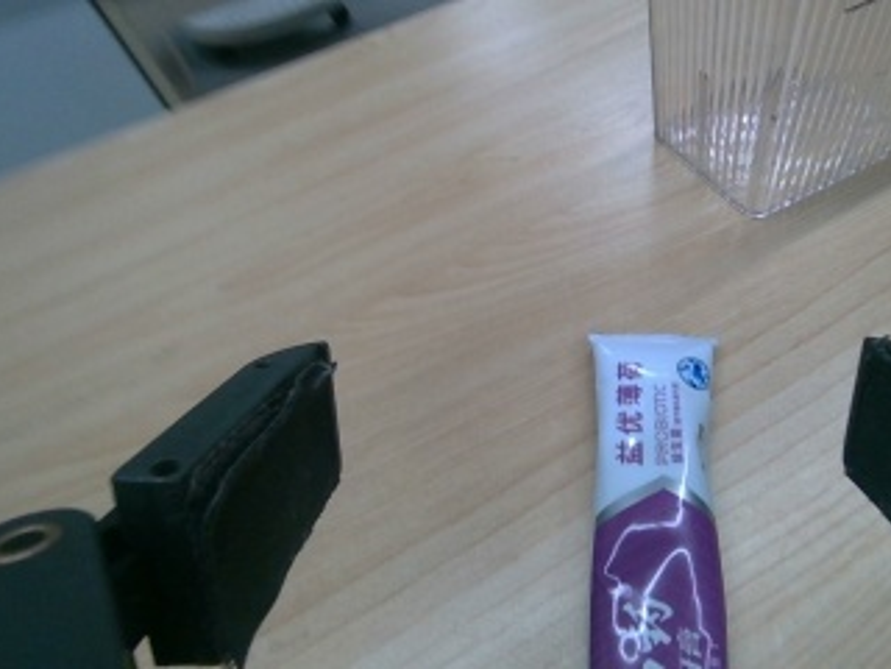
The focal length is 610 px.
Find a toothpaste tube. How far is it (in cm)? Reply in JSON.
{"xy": [658, 597], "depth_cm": 16.0}
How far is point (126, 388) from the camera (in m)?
0.251
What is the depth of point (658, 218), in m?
0.269
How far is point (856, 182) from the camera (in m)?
0.265
